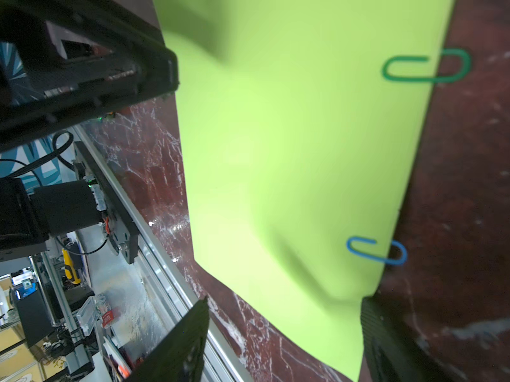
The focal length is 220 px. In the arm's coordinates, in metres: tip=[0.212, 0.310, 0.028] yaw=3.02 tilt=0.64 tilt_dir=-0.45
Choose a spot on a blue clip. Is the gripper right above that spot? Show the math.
Blue clip: at (390, 261)
Spot straight below the gripper: (308, 284)
Gap right in the picture ≈ 0.036 m
Gap up in the picture ≈ 0.026 m
Picture right, in the arm's axes = (cos(yaw), sin(yaw)) = (cos(3.02), sin(3.02)) = (-0.993, 0.121)
Picture up, in the arm's axes = (-sin(yaw), cos(yaw)) = (-0.121, -0.993)
Move = gap right * picture right + gap up * picture up = 0.036 * (-0.993, 0.121) + 0.026 * (-0.121, -0.993) = (-0.039, -0.021) m
New position = tip + move = (0.212, 0.310) + (-0.039, -0.021) = (0.173, 0.289) m
Distance to move = sqrt((-0.039)^2 + (-0.021)^2) = 0.044 m
Lined up (within 0.02 m)? 0.044 >= 0.02, so no
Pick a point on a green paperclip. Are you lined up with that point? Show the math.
Green paperclip: at (448, 52)
Spot straight below the gripper: (308, 284)
Gap right in the picture ≈ 0.043 m
Gap up in the picture ≈ 0.093 m
Picture right, in the arm's axes = (cos(yaw), sin(yaw)) = (cos(3.02), sin(3.02)) = (-0.993, 0.121)
Picture up, in the arm's axes = (-sin(yaw), cos(yaw)) = (-0.121, -0.993)
Move = gap right * picture right + gap up * picture up = 0.043 * (-0.993, 0.121) + 0.093 * (-0.121, -0.993) = (-0.054, -0.087) m
New position = tip + move = (0.212, 0.310) + (-0.054, -0.087) = (0.158, 0.223) m
Distance to move = sqrt((-0.054)^2 + (-0.087)^2) = 0.102 m
Lined up (within 0.02 m)? 0.102 >= 0.02, so no
